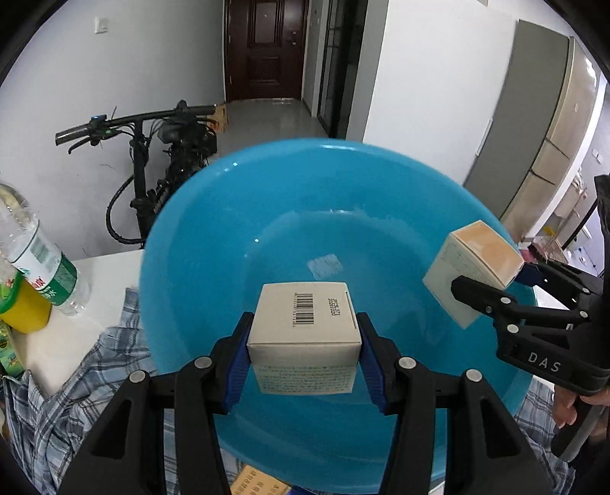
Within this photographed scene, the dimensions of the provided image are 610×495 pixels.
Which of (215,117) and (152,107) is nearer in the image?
(152,107)

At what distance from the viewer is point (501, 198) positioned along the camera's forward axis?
3.740 ft

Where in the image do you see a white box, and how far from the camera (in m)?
(305, 323), 0.104 m

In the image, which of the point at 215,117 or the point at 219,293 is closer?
the point at 219,293

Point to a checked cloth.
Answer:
(77, 392)

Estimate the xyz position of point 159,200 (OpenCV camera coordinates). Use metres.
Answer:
(-0.536, -0.208, 0.724)

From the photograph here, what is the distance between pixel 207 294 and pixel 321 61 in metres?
3.069

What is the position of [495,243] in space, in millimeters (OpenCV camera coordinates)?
(149, -11, 139)

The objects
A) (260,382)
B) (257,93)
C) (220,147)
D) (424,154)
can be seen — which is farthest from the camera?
(257,93)

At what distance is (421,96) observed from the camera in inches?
38.49

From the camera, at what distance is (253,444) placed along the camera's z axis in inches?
2.97

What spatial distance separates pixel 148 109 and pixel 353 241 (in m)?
1.491

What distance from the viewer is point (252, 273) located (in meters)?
0.241

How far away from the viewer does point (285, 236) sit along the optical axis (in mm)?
279

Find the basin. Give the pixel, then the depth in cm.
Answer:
(198, 236), 18.2 cm

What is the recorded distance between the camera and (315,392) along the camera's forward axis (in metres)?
0.109

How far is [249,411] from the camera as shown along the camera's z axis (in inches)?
3.73

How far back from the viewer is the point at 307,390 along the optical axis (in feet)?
0.357

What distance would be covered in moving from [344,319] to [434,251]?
21.8 centimetres

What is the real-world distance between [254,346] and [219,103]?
144.50 inches
